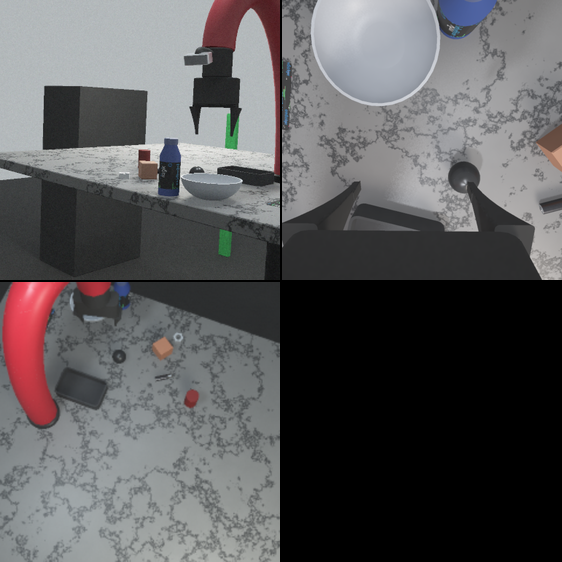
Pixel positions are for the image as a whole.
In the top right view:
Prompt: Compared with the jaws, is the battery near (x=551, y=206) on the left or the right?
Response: Right.

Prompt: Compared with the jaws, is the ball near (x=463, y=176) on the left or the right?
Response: Right.

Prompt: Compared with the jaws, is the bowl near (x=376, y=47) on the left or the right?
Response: Left.

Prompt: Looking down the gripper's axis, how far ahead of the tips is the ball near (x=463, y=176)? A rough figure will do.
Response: About 8 centimeters.

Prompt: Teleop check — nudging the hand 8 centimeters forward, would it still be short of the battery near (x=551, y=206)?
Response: Yes.

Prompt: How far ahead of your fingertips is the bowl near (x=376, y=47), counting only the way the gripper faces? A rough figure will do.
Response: About 13 centimeters.

